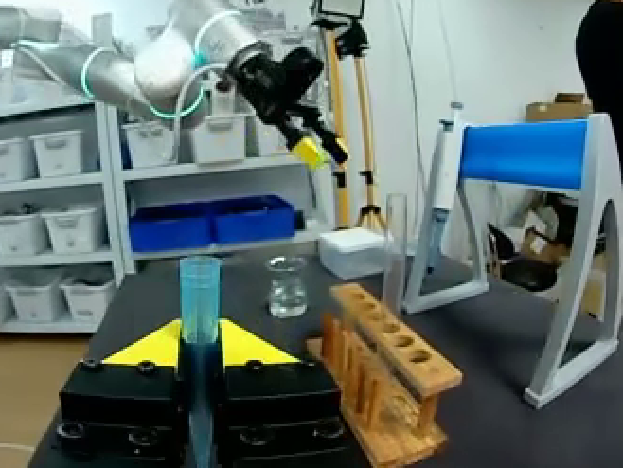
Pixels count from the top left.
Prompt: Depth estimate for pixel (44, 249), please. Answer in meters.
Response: 1.837

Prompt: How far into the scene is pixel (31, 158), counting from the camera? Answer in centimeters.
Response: 175.6

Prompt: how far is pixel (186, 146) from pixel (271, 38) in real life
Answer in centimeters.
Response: 73.4

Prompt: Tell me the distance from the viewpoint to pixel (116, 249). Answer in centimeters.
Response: 188.4

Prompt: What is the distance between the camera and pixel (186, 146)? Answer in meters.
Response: 1.992

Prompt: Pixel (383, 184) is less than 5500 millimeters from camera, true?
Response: yes

